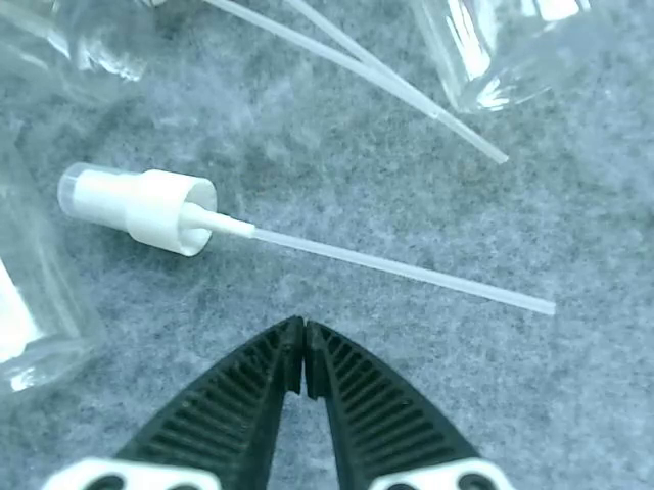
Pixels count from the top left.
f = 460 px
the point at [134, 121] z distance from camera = 6.0 inches
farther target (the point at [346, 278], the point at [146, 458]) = The point at [346, 278]
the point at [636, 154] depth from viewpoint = 5.4 inches
